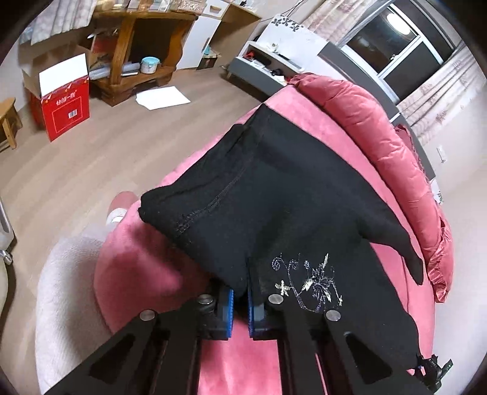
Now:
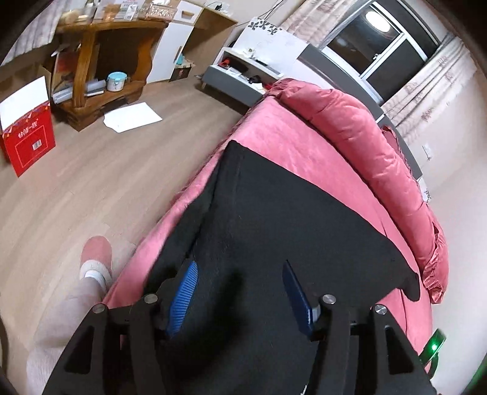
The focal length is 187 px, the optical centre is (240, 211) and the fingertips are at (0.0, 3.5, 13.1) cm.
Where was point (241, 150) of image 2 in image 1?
[269, 111]
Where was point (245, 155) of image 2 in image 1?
[272, 114]
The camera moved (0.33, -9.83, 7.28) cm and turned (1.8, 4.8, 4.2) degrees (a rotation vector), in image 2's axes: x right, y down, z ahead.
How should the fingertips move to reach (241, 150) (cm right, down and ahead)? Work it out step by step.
Same point in image 1: (269, 111)
Lens distortion: too large to triangulate
Estimated depth ≈ 26.8 cm
Right of the camera ≈ 0.2 cm
Down from the camera ≈ -9.1 cm
Offset = (right, down, depth) - fingertips = (0.2, -9.1, 26.8) - (0.0, 3.5, 13.1) = (0.2, -12.6, 13.7) cm
Would the fingertips close on that exact spot? no
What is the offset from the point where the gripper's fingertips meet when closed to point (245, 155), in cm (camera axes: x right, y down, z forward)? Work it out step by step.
Same point in image 1: (272, 114)
Lens distortion: too large to triangulate
Estimated depth ≈ 26.5 cm
Right of the camera ≈ 0.8 cm
Down from the camera ≈ -8.2 cm
Offset = (right, down, depth) - fingertips = (0.8, -8.2, 26.5) - (0.0, 3.5, 13.1) = (0.8, -11.7, 13.4) cm
Would the fingertips close on that exact spot? no
